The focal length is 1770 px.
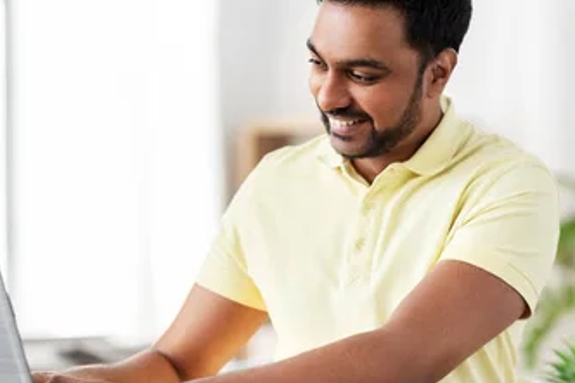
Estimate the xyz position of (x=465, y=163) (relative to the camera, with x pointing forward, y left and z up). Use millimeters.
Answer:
(2492, -250, 39)

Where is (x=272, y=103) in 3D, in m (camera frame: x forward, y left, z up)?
(6.86, 0.06, 0.34)

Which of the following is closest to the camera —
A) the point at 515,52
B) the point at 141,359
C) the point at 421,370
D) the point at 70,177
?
the point at 421,370

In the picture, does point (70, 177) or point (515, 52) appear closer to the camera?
point (70, 177)

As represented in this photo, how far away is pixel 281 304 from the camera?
100 inches

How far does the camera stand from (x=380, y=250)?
2.48 meters

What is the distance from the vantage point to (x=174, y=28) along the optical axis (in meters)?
6.03

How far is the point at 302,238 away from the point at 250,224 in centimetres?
9

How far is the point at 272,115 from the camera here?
684 cm

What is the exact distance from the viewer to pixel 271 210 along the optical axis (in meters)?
2.61

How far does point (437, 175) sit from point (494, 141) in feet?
0.35

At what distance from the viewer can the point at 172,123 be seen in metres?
6.00

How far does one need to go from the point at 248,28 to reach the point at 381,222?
4.37m

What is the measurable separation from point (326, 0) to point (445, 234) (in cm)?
36

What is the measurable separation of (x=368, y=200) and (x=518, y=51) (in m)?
4.10

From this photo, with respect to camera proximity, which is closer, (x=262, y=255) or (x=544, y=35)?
(x=262, y=255)

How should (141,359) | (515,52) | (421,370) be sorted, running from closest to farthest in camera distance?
(421,370) < (141,359) < (515,52)

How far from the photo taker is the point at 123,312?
5.63m

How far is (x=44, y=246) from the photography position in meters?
5.46

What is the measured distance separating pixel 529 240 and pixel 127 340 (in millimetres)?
3322

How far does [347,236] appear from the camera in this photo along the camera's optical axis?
252 cm

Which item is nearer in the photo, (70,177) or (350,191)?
(350,191)

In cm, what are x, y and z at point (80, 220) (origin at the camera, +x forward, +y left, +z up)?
(555, 65, -9)
